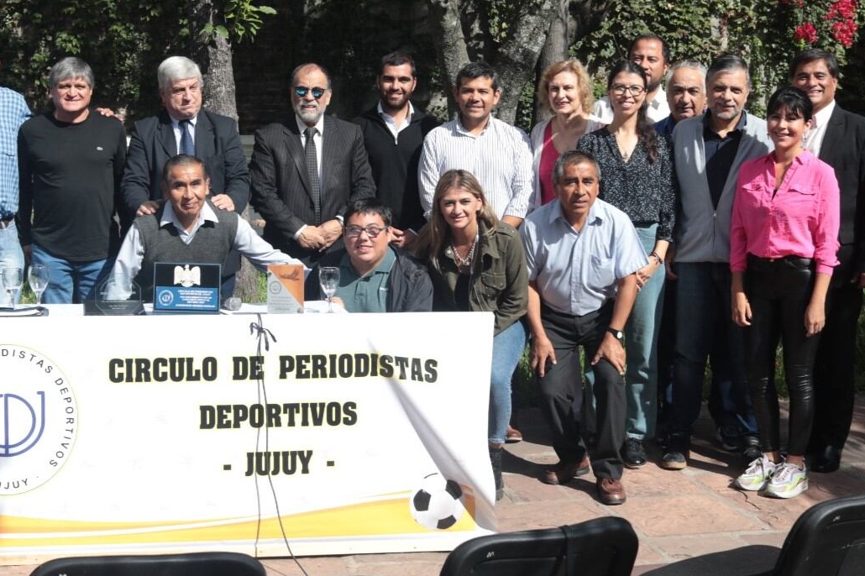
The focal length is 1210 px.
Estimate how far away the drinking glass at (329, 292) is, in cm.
549.2
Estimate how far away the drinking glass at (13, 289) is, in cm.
535.2
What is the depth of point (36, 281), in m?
5.430
